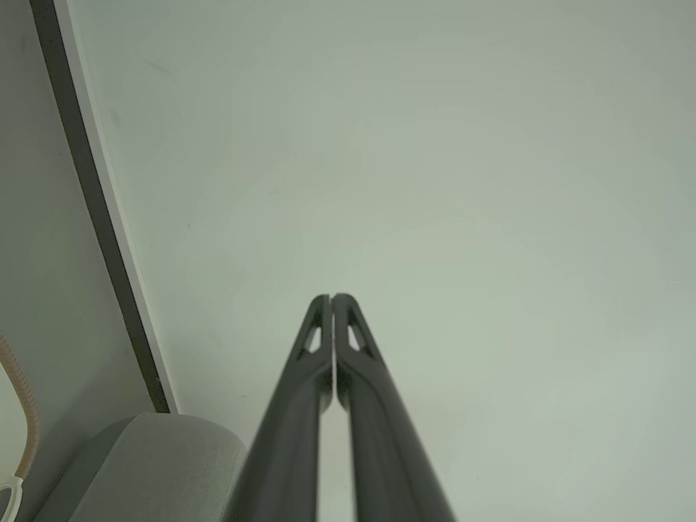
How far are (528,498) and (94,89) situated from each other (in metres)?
1.553

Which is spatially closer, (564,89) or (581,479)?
(564,89)

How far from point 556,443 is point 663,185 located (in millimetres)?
719

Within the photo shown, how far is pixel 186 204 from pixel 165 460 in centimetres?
46.5

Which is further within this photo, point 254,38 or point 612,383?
point 612,383

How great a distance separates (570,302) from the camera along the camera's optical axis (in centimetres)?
77.0

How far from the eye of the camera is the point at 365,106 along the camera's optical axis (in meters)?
0.597

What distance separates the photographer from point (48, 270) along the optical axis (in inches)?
22.44

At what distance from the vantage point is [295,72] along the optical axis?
22.44 inches

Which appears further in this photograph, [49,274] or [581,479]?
[581,479]

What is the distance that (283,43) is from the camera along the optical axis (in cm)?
55.3

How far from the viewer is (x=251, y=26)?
21.25 inches

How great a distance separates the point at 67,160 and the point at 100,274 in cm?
23.3

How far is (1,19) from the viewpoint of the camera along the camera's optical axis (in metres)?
0.466

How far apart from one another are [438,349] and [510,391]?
0.234 metres

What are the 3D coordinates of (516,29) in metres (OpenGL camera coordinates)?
(0.254, 0.349, -0.552)

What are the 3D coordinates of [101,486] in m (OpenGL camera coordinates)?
(-0.401, -0.368, -0.518)

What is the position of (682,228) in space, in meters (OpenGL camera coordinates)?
(0.637, 0.061, -0.691)

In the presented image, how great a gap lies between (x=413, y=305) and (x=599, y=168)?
0.418 m

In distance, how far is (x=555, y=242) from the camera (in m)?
0.710

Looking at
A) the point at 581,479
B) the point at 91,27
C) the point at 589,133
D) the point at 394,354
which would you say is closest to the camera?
the point at 91,27

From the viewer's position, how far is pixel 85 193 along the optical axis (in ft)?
2.126

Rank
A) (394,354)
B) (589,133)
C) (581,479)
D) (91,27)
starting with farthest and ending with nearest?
(581,479), (394,354), (589,133), (91,27)
